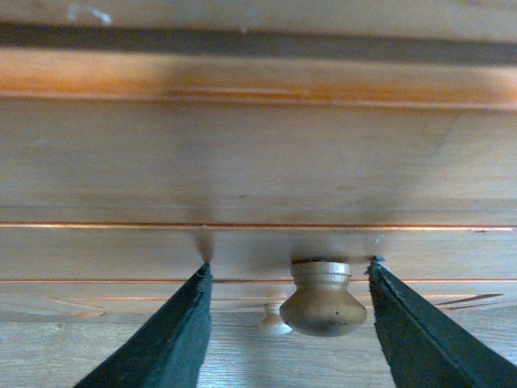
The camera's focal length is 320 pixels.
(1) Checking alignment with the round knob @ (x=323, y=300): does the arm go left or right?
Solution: Right.
